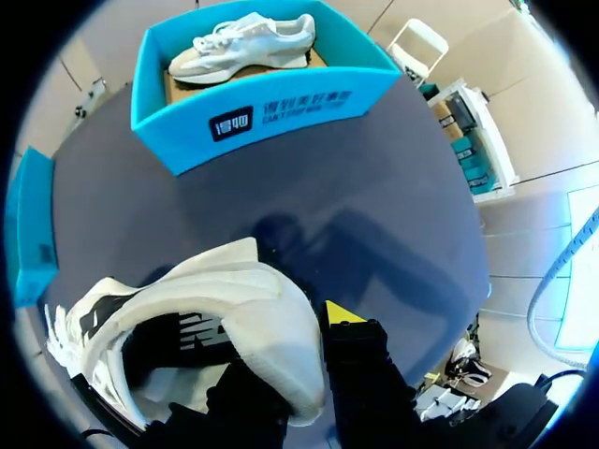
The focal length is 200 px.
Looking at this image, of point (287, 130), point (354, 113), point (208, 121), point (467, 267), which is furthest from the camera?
point (467, 267)

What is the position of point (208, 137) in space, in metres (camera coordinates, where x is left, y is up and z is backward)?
(0.130, 0.117, -0.202)

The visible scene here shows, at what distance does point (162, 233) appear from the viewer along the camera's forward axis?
23.2cm

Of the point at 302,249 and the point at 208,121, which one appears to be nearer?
the point at 208,121

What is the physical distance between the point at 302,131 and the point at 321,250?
7.97 inches

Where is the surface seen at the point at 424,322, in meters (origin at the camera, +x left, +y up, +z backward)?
(-0.250, -0.206, -0.354)

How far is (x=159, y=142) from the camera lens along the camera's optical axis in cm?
15.2

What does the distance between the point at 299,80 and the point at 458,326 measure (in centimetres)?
66.1

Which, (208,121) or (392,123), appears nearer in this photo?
(208,121)

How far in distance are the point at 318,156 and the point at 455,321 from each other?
0.54 metres

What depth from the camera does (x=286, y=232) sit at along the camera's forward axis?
0.29 meters

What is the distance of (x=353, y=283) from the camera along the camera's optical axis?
31.1 centimetres

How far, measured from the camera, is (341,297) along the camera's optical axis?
303 mm

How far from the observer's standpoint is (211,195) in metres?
0.26

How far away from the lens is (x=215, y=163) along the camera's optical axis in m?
0.26

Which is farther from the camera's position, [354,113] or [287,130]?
[354,113]

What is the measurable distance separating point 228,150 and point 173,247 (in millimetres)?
167

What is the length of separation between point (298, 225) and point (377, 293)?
18.3 cm

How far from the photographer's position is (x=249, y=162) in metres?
0.28

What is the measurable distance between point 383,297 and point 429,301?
14.1 centimetres

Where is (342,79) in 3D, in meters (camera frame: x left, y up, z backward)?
(-0.039, 0.197, -0.201)

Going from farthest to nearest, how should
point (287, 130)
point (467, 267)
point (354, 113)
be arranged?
point (467, 267) → point (354, 113) → point (287, 130)

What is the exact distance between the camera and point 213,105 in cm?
15.3
